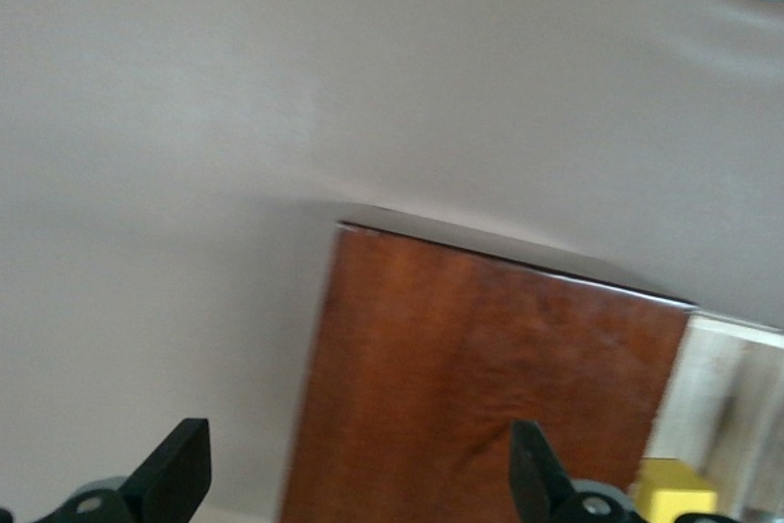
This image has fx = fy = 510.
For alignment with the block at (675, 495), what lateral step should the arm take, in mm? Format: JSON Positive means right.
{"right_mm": 246}

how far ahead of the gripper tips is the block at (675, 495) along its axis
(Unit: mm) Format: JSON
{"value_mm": 243}

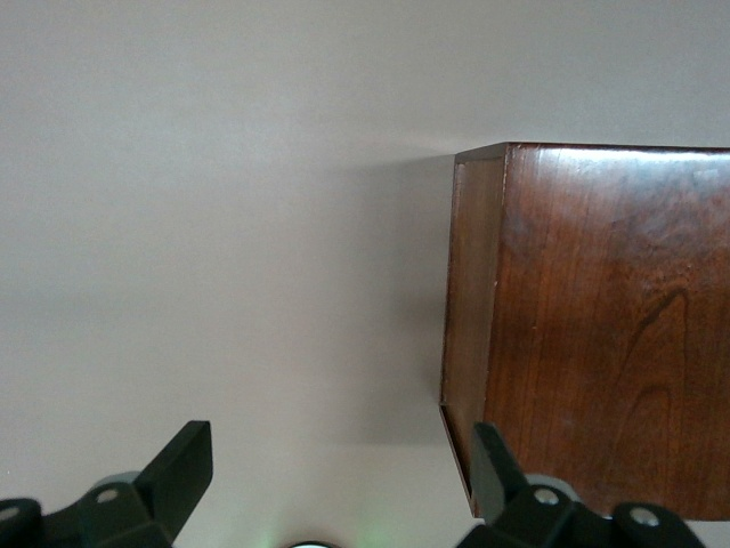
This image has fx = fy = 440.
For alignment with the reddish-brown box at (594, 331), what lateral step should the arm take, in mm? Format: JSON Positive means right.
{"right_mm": 204}

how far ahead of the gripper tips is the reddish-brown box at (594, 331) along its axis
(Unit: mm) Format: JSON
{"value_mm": 214}

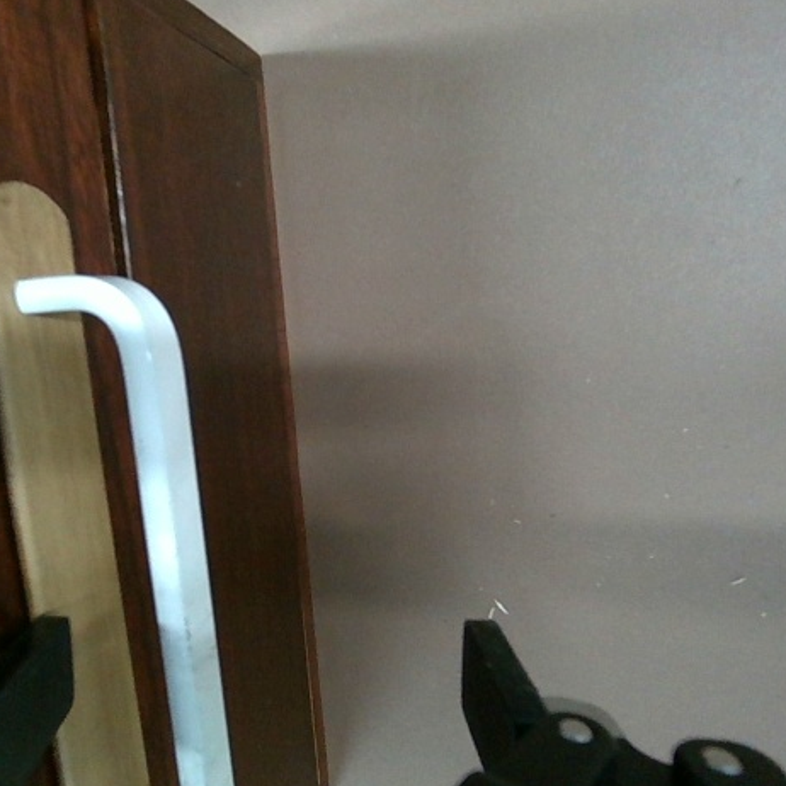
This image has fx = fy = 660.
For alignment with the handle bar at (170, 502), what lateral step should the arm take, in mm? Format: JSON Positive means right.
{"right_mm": -19}

